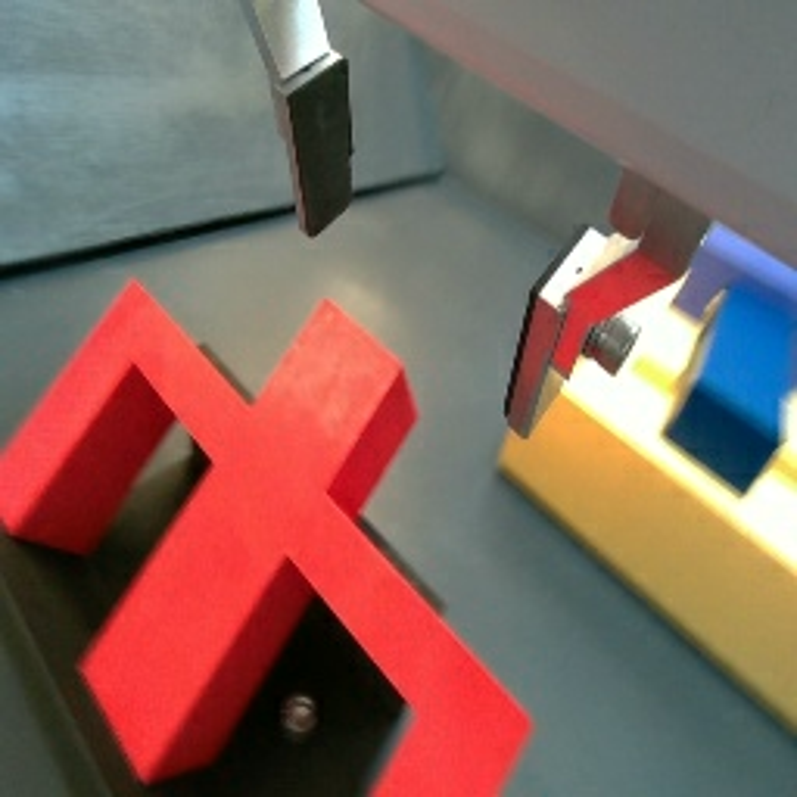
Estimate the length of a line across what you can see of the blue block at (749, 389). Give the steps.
True size ≈ 3.7 cm
Opposite edges: (700, 369), (783, 403)
Size in the image = sqrt((783 - 700)^2 + (403 - 369)^2) = 90 px
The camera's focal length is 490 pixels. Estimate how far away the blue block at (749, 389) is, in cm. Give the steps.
Distance = focal length * true size / size in the image = 490 * 3.7 / 90 = 20.1 cm
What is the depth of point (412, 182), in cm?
52.8
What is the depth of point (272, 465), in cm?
13.1
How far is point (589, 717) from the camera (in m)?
0.19
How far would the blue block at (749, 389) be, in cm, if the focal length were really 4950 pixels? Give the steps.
Distance = focal length * true size / size in the image = 4950 * 3.7 / 90 = 203.5 cm
